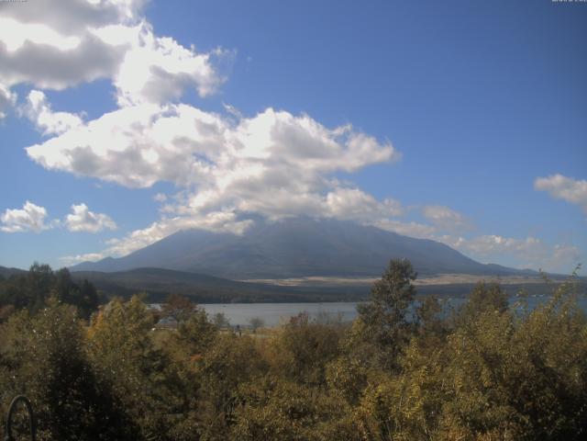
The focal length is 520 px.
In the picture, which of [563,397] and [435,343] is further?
[435,343]

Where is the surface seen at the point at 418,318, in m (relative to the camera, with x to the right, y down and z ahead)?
(10.25, 8.00, 42.91)

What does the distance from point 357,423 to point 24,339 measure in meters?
10.8

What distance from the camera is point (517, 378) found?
12828mm

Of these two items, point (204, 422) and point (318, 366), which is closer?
point (204, 422)

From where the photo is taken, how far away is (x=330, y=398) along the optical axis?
50.6 ft

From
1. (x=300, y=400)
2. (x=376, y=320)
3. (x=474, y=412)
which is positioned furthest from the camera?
(x=376, y=320)

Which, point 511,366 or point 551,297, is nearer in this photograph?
point 511,366

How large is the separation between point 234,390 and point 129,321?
15.1m

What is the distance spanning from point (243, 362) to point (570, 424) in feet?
56.9

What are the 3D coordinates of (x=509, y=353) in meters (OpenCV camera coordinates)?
(5.26, 3.23, 12.76)

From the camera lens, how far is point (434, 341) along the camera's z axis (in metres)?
36.4

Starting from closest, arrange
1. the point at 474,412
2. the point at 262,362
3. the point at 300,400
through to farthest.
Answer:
the point at 474,412 → the point at 300,400 → the point at 262,362

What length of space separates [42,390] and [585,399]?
48.0ft

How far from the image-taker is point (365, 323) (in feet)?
134

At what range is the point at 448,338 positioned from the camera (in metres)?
15.8

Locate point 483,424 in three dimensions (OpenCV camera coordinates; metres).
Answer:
(4.25, 4.55, 11.70)

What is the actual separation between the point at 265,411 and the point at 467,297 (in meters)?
46.0

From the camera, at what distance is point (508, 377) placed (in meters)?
12.7

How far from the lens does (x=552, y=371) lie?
13305 mm

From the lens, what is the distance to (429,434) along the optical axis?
11.6 meters

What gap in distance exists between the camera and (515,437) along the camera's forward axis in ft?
39.2

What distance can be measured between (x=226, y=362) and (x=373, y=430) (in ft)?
39.8
